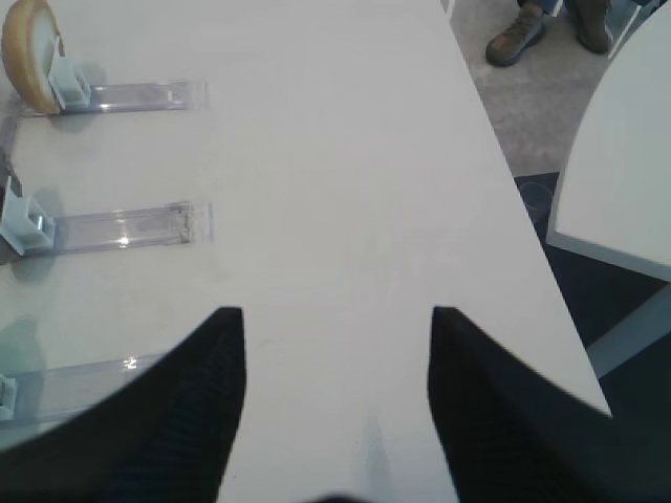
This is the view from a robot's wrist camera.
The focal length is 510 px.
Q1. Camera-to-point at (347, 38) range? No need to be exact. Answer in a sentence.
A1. The point at (347, 38) is at a depth of 56 centimetres.

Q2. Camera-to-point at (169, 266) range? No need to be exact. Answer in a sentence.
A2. The point at (169, 266) is at a depth of 39 centimetres.

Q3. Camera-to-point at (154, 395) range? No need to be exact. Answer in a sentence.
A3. The point at (154, 395) is at a depth of 8 centimetres.

